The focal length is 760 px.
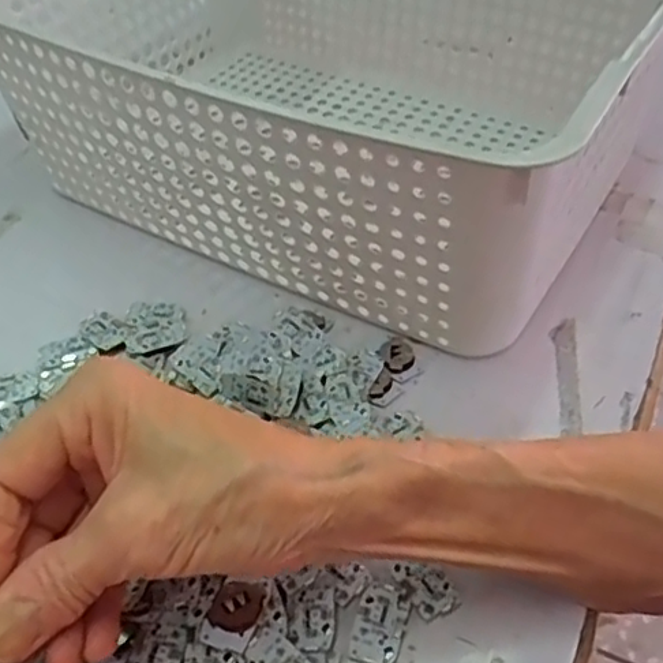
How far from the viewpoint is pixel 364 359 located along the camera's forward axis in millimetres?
364

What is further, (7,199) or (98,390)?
(7,199)

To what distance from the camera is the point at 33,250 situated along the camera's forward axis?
17.57 inches

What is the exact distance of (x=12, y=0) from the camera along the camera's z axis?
437mm

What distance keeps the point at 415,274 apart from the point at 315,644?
157mm

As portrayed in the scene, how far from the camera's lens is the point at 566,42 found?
476mm

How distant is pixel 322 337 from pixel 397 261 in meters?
0.063

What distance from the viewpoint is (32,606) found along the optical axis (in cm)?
21.5

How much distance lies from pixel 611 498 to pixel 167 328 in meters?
0.225

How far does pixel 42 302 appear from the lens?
40.9cm

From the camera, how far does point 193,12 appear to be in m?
0.564

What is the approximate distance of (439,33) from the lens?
53.2 centimetres

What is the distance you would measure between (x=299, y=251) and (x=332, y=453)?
0.509ft

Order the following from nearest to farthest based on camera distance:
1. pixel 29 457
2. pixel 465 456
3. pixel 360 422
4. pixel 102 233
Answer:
1. pixel 29 457
2. pixel 465 456
3. pixel 360 422
4. pixel 102 233

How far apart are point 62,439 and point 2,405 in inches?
5.95

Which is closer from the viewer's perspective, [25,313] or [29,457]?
[29,457]

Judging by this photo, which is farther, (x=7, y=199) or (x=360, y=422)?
(x=7, y=199)

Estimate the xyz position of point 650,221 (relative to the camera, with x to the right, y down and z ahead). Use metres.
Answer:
(0.188, -0.065, 0.444)

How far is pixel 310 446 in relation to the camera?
237 millimetres

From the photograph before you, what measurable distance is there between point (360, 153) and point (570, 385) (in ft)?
0.495

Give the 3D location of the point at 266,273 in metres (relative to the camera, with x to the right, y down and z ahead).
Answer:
(-0.035, -0.031, 0.404)

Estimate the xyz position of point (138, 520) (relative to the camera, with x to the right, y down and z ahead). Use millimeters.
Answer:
(-54, 53, 212)

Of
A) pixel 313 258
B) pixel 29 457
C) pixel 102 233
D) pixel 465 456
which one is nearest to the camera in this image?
pixel 29 457
